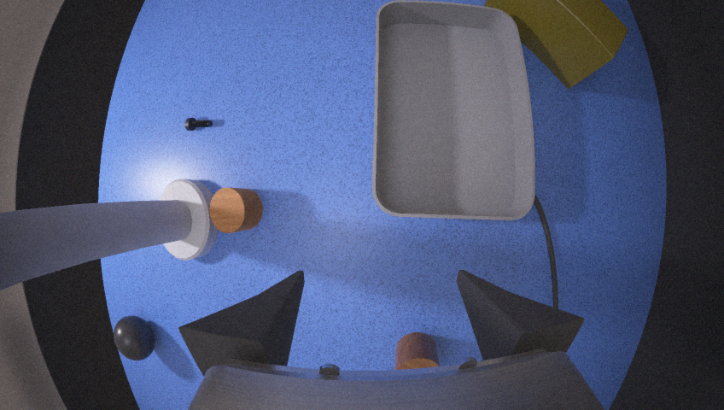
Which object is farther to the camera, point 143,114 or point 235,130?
point 143,114

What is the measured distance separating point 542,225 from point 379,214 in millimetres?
156

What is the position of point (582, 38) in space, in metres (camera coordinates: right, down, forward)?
(0.185, -0.140, 0.140)

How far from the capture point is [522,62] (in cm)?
17.9

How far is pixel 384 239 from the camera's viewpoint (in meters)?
0.24

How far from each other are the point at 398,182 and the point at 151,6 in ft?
1.76

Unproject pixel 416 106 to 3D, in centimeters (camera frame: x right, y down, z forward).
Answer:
(4.8, -8.8, 22.7)

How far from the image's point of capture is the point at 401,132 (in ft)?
0.75

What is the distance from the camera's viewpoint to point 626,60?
7.40 inches

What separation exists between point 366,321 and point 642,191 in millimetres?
352

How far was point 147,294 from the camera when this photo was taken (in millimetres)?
282

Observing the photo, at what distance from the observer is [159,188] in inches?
10.74

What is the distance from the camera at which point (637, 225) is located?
0.20 meters

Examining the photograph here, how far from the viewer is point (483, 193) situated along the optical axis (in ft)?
0.72

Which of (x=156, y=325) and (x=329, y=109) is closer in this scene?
(x=329, y=109)

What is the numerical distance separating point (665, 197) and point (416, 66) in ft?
1.18

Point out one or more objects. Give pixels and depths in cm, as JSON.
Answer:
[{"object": "cylinder", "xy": [236, 209], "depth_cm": 21.9}, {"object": "bolt", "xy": [195, 124], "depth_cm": 25.0}, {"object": "box", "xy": [566, 34], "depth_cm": 15.3}, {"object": "tray", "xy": [451, 114], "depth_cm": 22.2}, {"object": "ball", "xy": [134, 337], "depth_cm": 23.4}]
